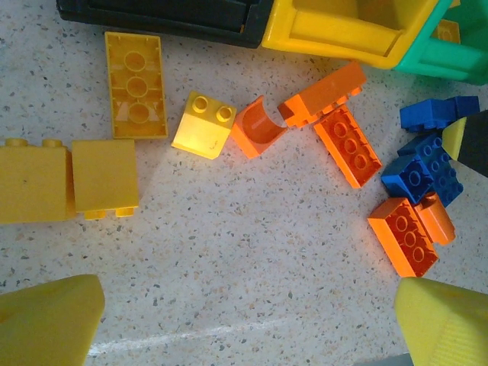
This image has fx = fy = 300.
If your eyes travel up the frame, which of the yellow brick at pixel (36,174) or the yellow lego at pixel (136,84) is the final one they meet?
(A) the yellow brick
(B) the yellow lego
(B)
Explaining to a person looking back at the camera: is the yellow lego at pixel (136,84) on their right or left relative to the yellow brick at pixel (36,174)?
(A) right
(B) left
(B)
Suppose the planner mirrors the frame horizontally. Which side, right or left, holds the yellow lego at pixel (136,84)?
(A) left
(B) right
(B)
Does the right half of the photo contain more or less of the yellow brick at pixel (36,174) than the left half?
(A) more
(B) less
(B)
If this image were displayed normally, would the yellow plastic bin at pixel (374,32) show up on the right or left half?
(A) left
(B) right
(B)
